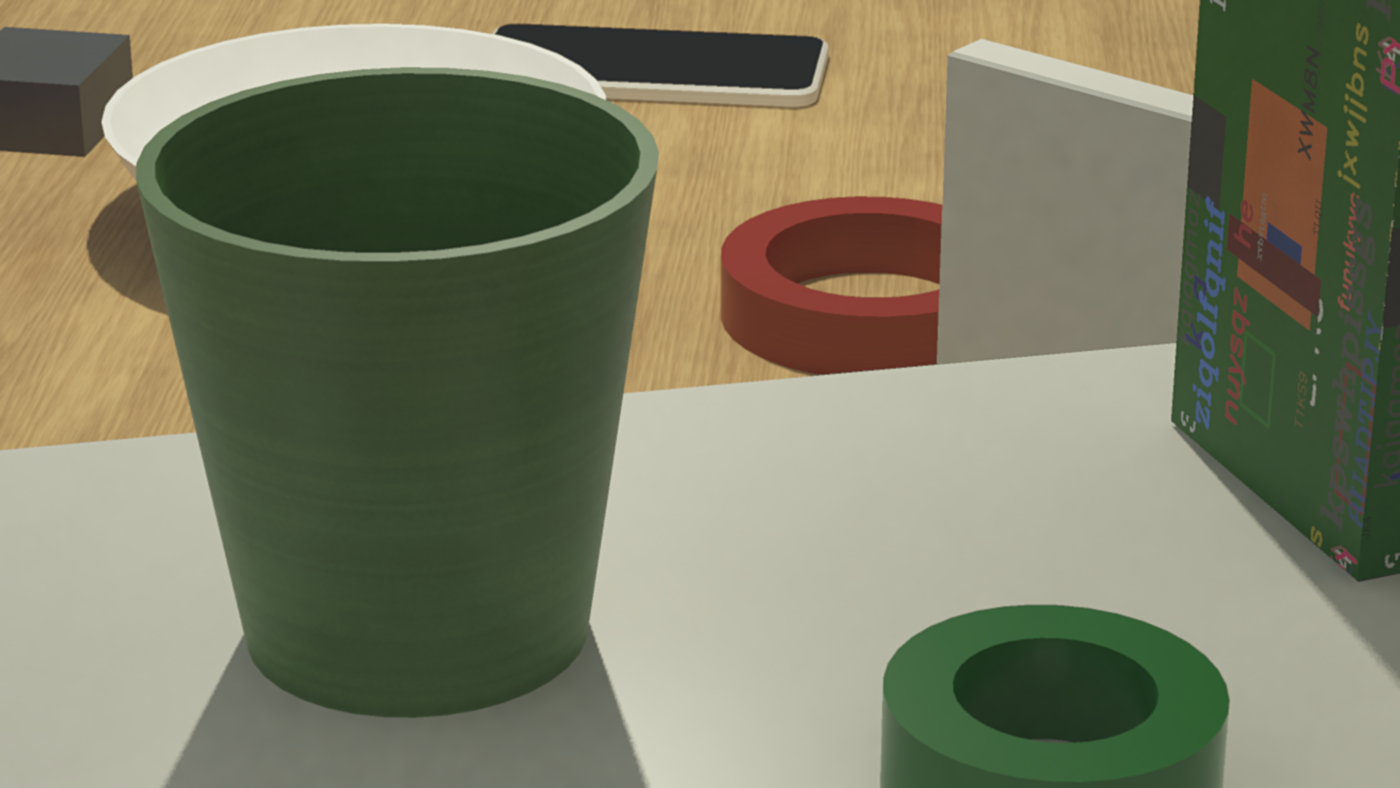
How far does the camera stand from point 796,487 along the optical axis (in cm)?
62.6

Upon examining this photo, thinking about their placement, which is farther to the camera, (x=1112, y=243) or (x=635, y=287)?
(x=1112, y=243)

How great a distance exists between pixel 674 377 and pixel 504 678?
0.61 m

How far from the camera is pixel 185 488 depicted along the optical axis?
62.6cm

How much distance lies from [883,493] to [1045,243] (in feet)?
0.75

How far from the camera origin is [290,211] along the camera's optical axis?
0.57 metres

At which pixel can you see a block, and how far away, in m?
(58, 88), 1.336 m

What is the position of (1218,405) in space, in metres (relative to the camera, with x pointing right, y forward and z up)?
(0.097, 0.631, -0.002)

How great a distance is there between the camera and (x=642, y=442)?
643mm

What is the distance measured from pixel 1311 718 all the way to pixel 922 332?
0.61 m

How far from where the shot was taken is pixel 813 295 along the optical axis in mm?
1167

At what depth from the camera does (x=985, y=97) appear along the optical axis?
32.96 inches

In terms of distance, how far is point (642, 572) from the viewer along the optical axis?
0.60m

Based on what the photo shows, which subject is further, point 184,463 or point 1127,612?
point 184,463

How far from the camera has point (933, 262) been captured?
4.044 feet

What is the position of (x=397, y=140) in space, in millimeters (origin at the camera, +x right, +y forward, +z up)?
(-52, 579, 44)

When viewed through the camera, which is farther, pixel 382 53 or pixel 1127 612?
pixel 382 53

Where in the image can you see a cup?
[406, 376]

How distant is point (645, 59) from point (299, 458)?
0.91 m
